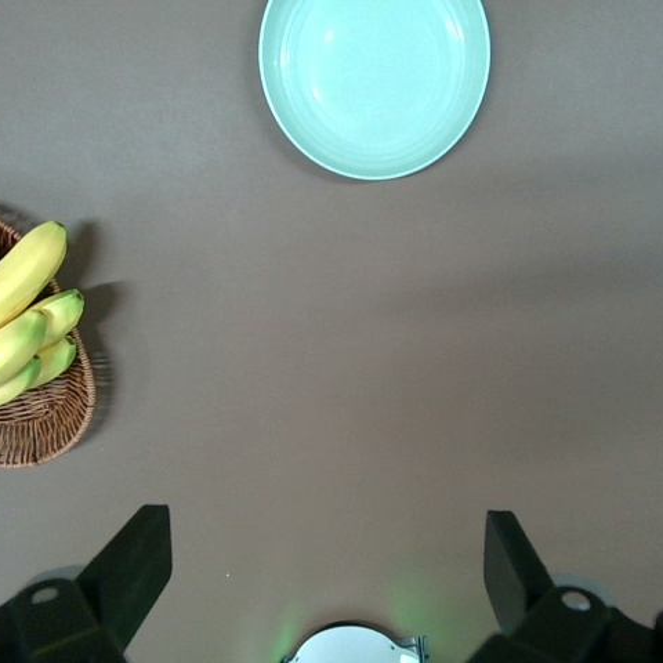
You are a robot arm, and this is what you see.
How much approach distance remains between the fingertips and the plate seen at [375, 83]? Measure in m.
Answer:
0.343 m.
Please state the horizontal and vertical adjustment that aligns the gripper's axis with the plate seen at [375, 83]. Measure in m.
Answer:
Right: 0.021 m, then up: 0.263 m.
